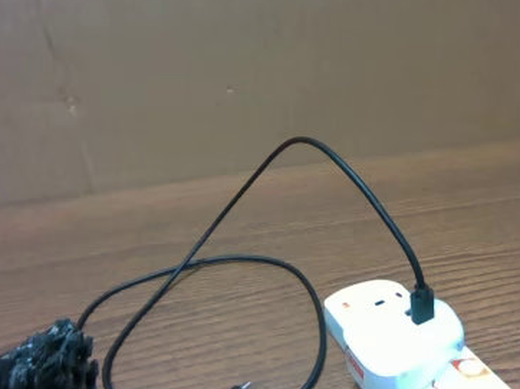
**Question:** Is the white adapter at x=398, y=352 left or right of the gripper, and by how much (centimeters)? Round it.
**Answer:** 4 centimeters to the right, more or less.

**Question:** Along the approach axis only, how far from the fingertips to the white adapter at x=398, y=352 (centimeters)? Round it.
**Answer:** Around 13 centimeters to go.

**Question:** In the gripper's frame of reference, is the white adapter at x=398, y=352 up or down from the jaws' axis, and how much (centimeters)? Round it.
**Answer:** The gripper should go 13 centimeters down.

